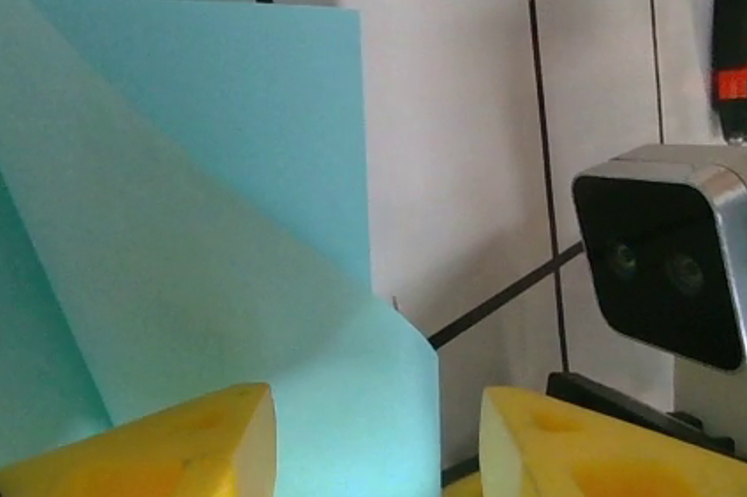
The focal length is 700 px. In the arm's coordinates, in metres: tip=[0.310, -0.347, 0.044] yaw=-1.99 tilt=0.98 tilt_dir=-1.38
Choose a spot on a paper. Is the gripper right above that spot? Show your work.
Paper: pixel (69, 233)
Spot straight below the gripper: (243, 385)
Offset right in the image ≈ -0.027 m
Offset up in the image ≈ 0.025 m
Image right, in the arm's axes = (cos(yaw), sin(yaw)) = (cos(-1.99), sin(-1.99)) = (-0.407, -0.913)
Image up, in the arm's axes = (-sin(yaw), cos(yaw)) = (0.913, -0.407)
Move = offset right × image right + offset up × image up = -0.027 × (-0.407, -0.913) + 0.025 × (0.913, -0.407) = (0.034, 0.014) m
Goal = tip + move = (0.310, -0.347) + (0.034, 0.014) = (0.344, -0.333) m
Length of the move = √(0.034² + 0.014²) = 0.037 m
Lined up (within 0.02 m)? 0.037 ≥ 0.02, so no
